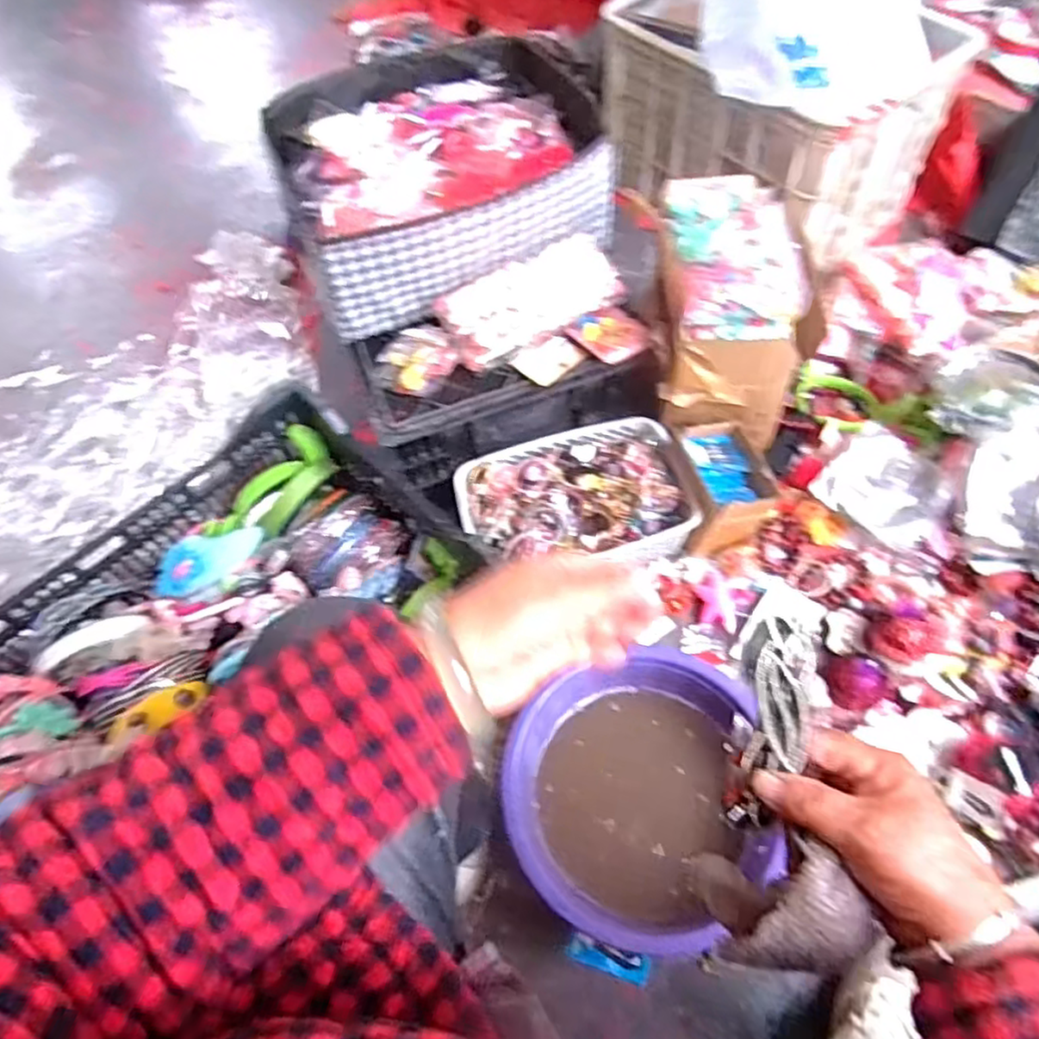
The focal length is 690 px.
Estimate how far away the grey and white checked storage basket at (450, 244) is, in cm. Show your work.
Edge pixels: (290, 231), (599, 113)
Real size ≈ 46.0 cm
Size in pixels = √((599 - 290)² + (231 - 113)²) = 331 px
Distance = focal length × real size / size in pixels = 690 × 46.0 / 331 = 95.9 cm
